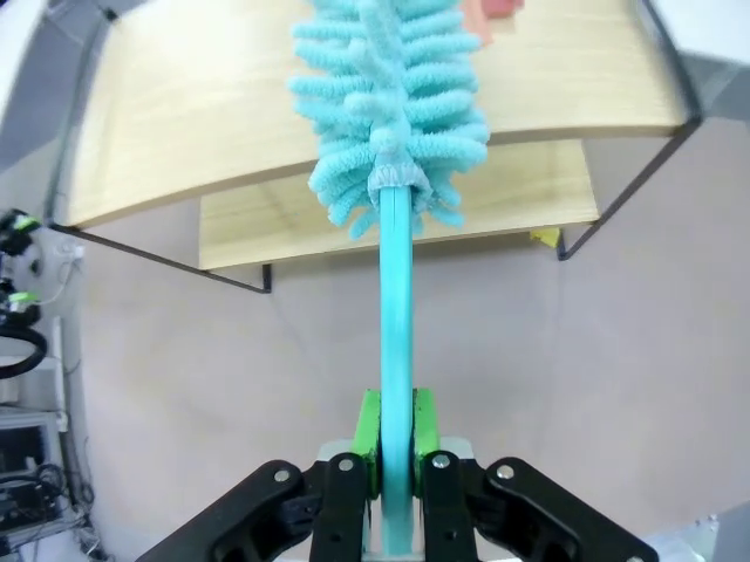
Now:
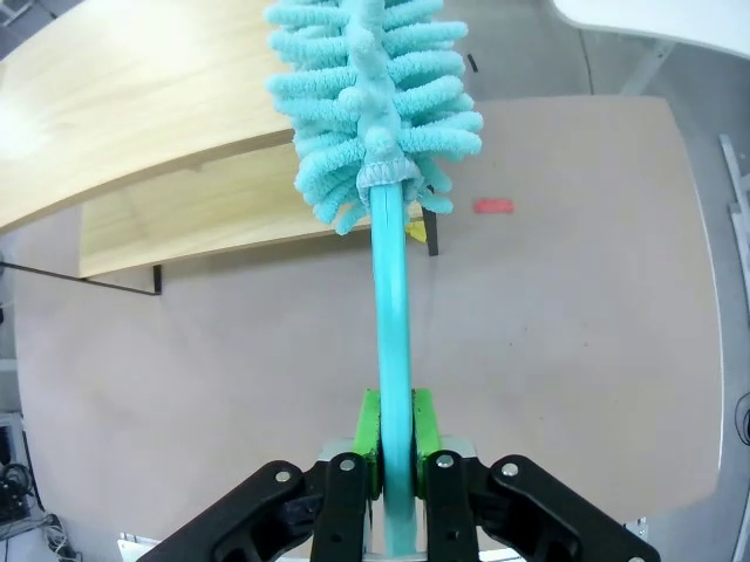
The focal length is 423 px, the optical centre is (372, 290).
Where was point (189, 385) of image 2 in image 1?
[302, 389]
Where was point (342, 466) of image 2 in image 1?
on the gripper
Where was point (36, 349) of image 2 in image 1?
[110, 348]
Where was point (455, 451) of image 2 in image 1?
on the gripper
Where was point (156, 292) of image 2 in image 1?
[265, 289]
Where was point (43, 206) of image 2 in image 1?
[252, 174]
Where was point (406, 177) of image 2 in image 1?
moved
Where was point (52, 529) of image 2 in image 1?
[84, 531]
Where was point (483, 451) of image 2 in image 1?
[602, 448]
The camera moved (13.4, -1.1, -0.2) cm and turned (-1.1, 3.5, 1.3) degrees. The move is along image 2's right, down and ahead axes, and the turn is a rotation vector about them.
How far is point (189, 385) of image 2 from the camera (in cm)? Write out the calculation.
Same point in image 1: (302, 389)
Lens distortion: too large to triangulate
Depth by eye ≈ 54.8 cm
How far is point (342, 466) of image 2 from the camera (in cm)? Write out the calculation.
Same point in image 1: it moves with the camera, so can't triangulate
Depth by eye ≈ 10.4 cm
